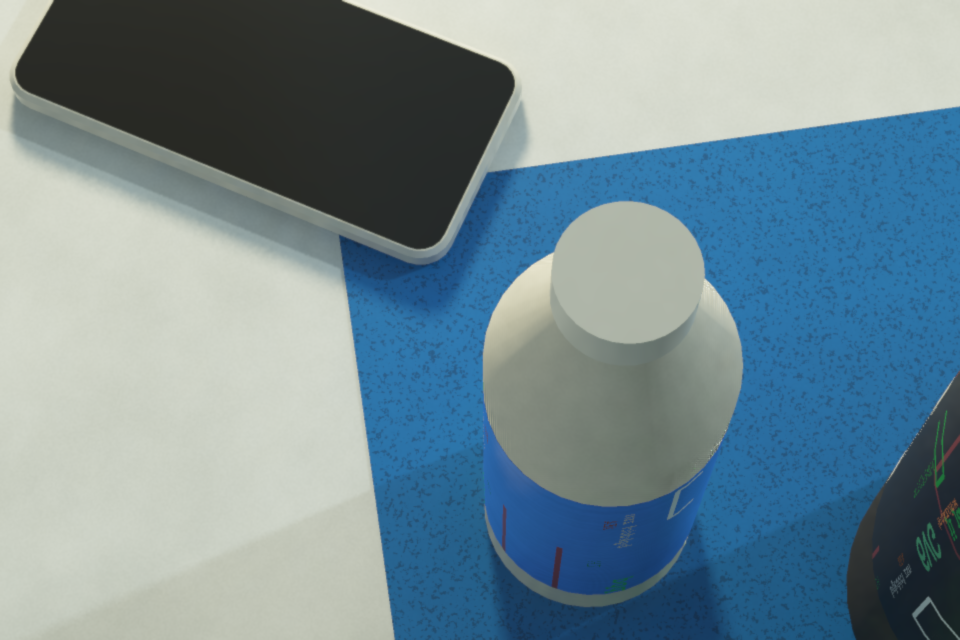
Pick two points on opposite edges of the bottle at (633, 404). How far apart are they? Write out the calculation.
Real size ≈ 5.5 cm
Endpoints: (483, 404), (735, 404)
Size in pixels = 735 - 483 = 252 px
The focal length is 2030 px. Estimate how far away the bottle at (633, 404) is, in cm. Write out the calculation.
Depth = focal length × real size / size in pixels = 2030 × 5.5 / 252 = 44.3 cm
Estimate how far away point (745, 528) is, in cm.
55.5
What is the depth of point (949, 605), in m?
0.454
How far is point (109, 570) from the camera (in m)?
0.552
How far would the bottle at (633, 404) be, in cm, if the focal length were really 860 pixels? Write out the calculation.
Depth = focal length × real size / size in pixels = 860 × 5.5 / 252 = 18.8 cm
